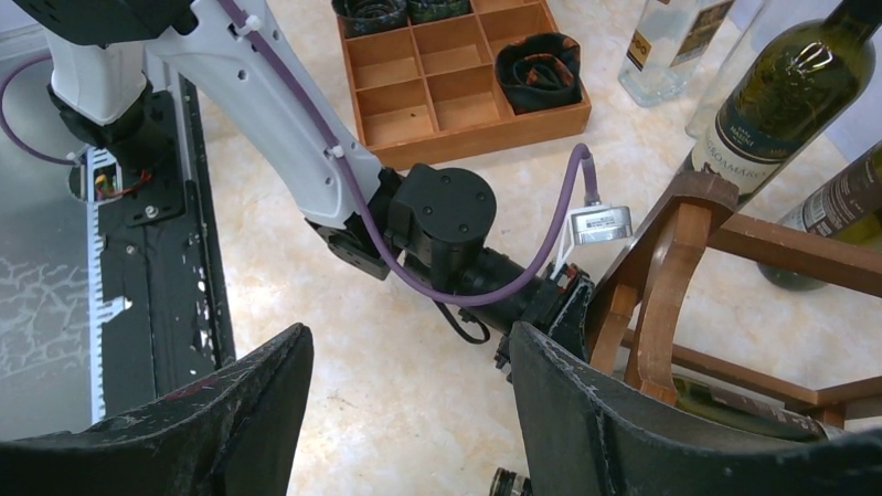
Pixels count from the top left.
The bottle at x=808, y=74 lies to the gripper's right.
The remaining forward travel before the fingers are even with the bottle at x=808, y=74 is 9.7 inches.
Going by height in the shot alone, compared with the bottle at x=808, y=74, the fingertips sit lower.
